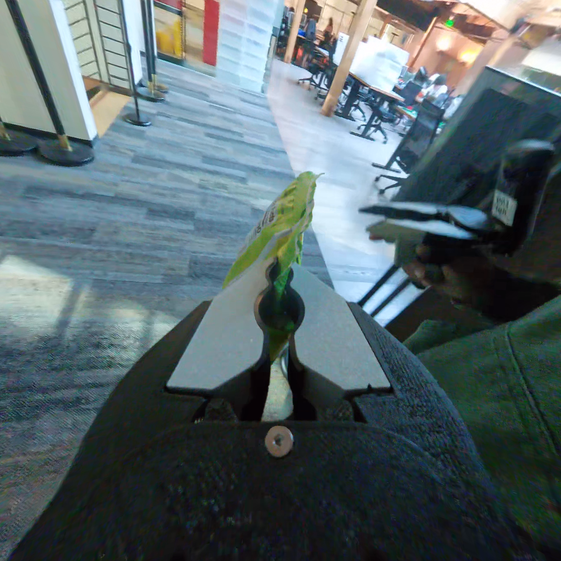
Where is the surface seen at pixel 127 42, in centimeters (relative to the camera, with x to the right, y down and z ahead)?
(-142.7, -221.3, 219.1)

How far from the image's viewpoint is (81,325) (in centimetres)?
110.0

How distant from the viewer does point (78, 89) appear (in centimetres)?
170.5

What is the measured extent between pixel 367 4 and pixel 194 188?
4536 millimetres

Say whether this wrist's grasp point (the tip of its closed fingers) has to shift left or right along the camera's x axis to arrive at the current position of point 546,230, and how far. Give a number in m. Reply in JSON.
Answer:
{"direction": "right", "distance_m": 0.489}

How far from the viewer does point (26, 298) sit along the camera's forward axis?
3.623ft

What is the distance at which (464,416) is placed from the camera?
0.735 ft

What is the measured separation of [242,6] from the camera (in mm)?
3693

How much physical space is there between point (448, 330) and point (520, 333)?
0.335 feet

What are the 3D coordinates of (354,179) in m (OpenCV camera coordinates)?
(1.013, -1.385, 3.219)

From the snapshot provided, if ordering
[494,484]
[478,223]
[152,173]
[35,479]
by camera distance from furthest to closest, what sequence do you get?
[152,173] → [35,479] → [478,223] → [494,484]

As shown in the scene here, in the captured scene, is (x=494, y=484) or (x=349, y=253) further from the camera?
(x=349, y=253)

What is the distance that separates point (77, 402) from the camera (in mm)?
925

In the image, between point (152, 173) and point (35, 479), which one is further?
point (152, 173)

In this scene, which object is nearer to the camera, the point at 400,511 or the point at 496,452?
the point at 400,511

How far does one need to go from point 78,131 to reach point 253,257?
2.625 m

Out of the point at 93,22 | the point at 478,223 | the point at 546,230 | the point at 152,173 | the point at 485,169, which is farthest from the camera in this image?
the point at 93,22

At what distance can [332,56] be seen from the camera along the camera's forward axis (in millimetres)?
4972

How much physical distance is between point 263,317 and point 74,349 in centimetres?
132.0

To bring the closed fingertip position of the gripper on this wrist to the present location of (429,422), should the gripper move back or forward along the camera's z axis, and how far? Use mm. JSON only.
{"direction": "back", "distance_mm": 96}

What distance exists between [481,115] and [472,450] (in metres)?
0.665

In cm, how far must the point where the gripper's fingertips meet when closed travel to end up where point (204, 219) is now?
183.6

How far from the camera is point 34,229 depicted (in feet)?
4.415

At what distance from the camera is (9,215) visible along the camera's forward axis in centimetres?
135.6

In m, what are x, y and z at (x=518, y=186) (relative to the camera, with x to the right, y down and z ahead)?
(0.253, -0.100, 0.250)

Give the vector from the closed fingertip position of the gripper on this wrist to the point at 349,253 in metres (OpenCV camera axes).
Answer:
(0.606, -0.222, 1.930)

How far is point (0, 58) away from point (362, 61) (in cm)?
505.2
